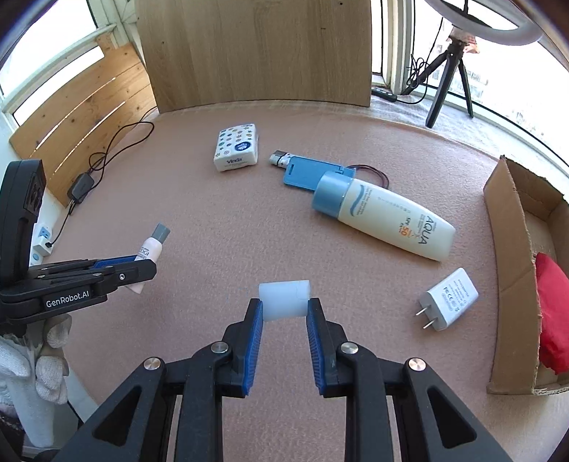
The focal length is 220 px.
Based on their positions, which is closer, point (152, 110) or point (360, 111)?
point (360, 111)

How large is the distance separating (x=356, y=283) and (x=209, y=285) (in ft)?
0.44

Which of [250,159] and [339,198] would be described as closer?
[339,198]

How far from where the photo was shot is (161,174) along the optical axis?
12.68 inches

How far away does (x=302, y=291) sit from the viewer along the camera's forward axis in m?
0.12

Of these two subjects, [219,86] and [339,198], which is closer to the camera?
[339,198]

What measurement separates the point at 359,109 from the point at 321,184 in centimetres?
24.5

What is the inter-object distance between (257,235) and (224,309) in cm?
8.1

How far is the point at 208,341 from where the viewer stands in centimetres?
17.1

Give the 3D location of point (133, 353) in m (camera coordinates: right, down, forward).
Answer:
(-0.159, 0.124, 0.169)

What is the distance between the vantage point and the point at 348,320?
0.543ft

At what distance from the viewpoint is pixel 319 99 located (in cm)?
37.4

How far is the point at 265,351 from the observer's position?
0.16m

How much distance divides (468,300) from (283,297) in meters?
0.15

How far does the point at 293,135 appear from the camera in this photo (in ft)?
1.03

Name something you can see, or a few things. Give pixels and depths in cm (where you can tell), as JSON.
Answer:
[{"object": "small white cylinder", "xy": [285, 299], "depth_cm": 11.7}, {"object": "white charger", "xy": [450, 299], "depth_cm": 13.7}, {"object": "white bottle", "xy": [150, 251], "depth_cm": 18.3}, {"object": "open cardboard box", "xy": [508, 257]}, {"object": "white glove", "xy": [47, 344]}]

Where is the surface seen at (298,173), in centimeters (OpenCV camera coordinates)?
(1.5, -6.6, 25.0)

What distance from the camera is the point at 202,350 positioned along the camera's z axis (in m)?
0.07
